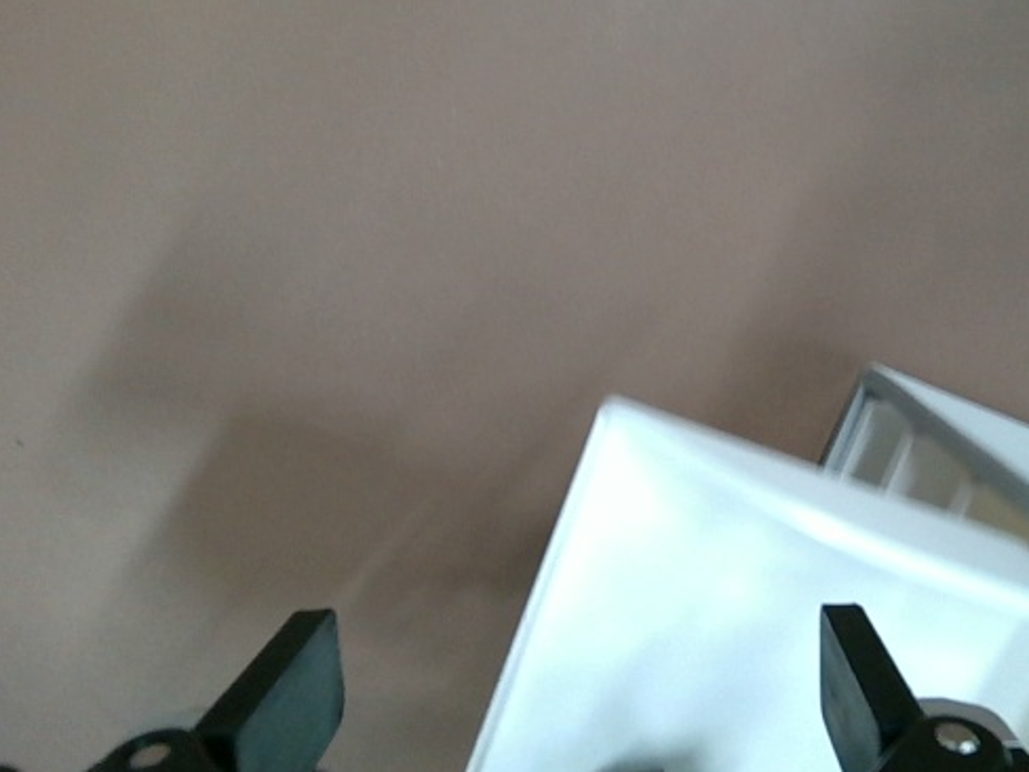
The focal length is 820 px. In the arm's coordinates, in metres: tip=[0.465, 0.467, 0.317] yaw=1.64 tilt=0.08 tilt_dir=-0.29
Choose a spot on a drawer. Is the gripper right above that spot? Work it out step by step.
Drawer: pixel (755, 593)
Where the gripper would land: (605, 448)
Offset right in the picture ≈ 0.050 m
Offset up in the picture ≈ -0.055 m
Picture right, in the arm's axes = (cos(yaw), sin(yaw)) = (cos(1.64), sin(1.64)) = (-0.069, 0.998)
Picture up, in the arm's axes = (-sin(yaw), cos(yaw)) = (-0.998, -0.069)
Move = offset right * picture right + offset up * picture up = 0.050 * (-0.069, 0.998) + (-0.055) * (-0.998, -0.069) = (0.051, 0.054) m
Goal = tip + move = (0.465, 0.467) + (0.051, 0.054) = (0.516, 0.521) m
Distance to move = sqrt(0.051^2 + 0.054^2) = 0.074 m
Lined up (within 0.02 m)? 0.074 >= 0.02, so no
